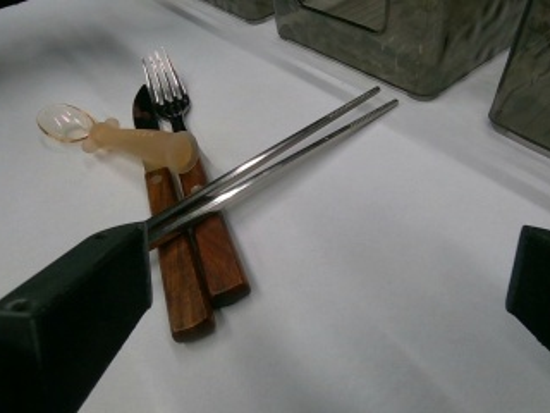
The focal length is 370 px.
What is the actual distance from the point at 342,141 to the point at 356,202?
45 mm

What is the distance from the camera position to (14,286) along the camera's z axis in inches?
6.88

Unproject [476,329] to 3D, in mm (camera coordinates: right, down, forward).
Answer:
(70, 43, 127)

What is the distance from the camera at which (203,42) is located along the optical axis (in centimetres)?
31.6

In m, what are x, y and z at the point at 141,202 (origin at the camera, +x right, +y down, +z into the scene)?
(-0.069, -0.002, 0.198)

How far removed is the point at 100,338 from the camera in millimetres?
70

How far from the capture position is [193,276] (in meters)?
0.150

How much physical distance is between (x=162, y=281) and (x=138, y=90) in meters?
0.181

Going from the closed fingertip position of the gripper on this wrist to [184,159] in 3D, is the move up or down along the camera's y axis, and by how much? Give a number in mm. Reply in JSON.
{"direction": "up", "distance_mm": 30}

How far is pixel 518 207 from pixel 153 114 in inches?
8.35

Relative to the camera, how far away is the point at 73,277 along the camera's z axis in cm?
6.5

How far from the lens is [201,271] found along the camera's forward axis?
0.506 ft

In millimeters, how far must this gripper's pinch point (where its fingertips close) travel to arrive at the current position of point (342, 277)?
45

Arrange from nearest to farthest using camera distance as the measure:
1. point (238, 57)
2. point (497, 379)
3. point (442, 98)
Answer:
point (497, 379), point (442, 98), point (238, 57)

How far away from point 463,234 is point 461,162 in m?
0.045

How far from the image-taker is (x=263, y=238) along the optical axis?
16.9 cm

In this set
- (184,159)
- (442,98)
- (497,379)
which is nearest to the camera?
(497,379)

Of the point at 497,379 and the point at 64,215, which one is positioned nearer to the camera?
the point at 497,379

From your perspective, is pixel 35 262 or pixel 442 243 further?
pixel 35 262

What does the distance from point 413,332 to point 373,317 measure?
0.048 ft

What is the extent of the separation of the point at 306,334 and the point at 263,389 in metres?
0.024

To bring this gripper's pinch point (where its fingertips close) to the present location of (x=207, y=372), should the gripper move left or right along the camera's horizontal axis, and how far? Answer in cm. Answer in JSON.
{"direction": "left", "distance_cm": 3.8}

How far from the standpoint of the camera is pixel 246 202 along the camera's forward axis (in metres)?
0.186

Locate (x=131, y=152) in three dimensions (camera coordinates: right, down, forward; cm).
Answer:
(-7.7, -2.9, 20.3)

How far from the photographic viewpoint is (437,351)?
0.407 ft

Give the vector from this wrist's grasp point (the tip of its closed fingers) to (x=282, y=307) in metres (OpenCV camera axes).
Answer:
(-0.010, 0.033, 0.033)

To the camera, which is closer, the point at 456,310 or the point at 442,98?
the point at 456,310
